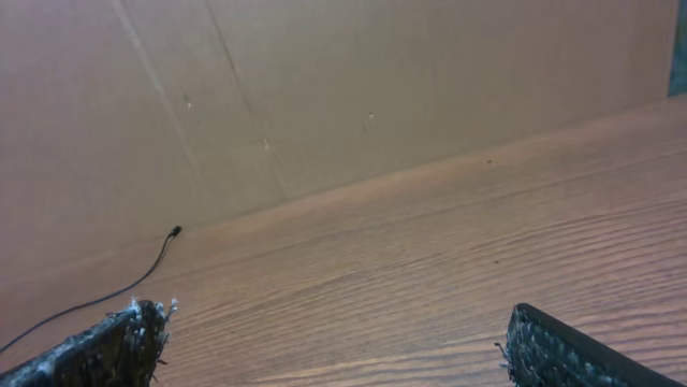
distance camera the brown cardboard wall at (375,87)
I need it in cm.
57cm.

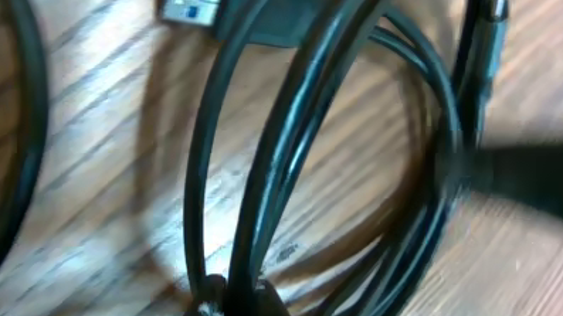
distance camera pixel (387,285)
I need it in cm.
17cm.

